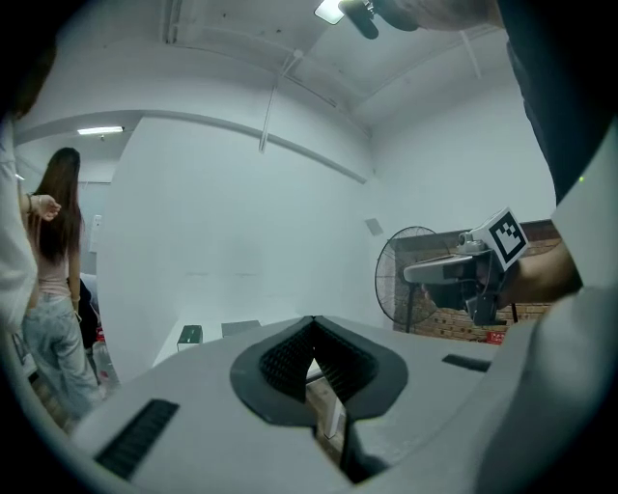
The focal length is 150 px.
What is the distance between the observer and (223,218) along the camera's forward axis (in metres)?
0.843

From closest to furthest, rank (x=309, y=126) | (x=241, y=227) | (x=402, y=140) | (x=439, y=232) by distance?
(x=241, y=227) < (x=439, y=232) < (x=309, y=126) < (x=402, y=140)

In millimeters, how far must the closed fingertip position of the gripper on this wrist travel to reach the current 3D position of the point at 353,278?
1431

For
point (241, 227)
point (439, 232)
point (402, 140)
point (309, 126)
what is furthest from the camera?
point (402, 140)

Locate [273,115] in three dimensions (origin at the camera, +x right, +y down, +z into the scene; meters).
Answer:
(-0.319, -1.141, 1.008)

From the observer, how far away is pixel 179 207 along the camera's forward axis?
2.270 feet

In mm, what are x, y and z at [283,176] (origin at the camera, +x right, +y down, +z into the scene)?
(-214, -554, 1094)

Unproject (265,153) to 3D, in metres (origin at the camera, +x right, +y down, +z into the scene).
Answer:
(-0.356, -0.722, 1.015)

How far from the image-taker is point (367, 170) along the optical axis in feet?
5.411

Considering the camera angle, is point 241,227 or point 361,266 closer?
point 241,227

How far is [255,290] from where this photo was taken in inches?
36.22

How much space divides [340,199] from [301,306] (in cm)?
106.7

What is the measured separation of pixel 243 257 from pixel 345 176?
1314 millimetres

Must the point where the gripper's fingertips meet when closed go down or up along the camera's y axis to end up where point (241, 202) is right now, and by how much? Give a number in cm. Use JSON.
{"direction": "up", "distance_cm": 34.4}

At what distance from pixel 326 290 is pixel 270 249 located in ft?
2.001

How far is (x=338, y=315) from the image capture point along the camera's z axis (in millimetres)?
1292

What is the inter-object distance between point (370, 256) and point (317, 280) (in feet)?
2.579

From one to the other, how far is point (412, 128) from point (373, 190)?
967 mm

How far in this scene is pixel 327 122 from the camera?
4.440 ft

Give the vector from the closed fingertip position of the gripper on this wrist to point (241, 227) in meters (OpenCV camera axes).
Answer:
(-0.457, -0.171, 0.794)

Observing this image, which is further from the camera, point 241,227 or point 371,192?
point 371,192

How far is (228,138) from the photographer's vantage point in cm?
85.9

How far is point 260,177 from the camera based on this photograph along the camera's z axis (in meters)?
0.989

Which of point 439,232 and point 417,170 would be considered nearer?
point 439,232

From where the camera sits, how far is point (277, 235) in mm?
1036

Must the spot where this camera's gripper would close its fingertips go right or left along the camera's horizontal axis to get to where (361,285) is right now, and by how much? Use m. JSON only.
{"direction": "right", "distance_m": 0.549}

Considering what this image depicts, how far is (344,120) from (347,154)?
2.003 feet
